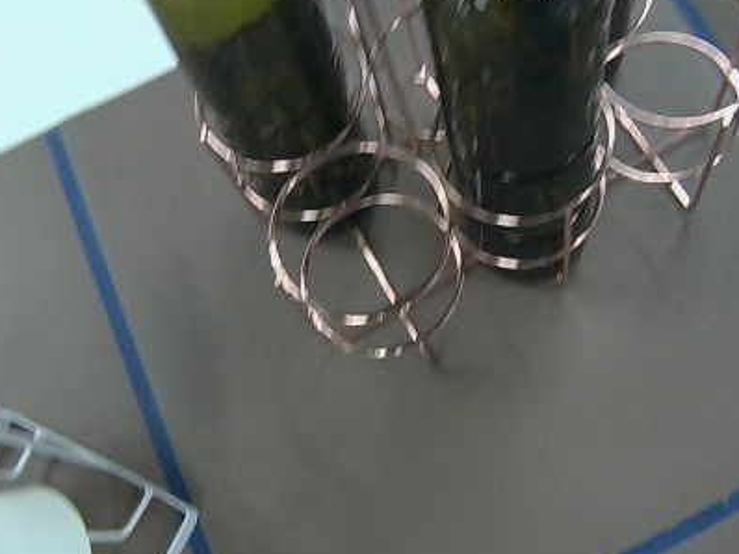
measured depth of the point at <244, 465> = 49.6 cm
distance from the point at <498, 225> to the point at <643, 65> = 18.5 cm
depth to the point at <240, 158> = 45.7 cm
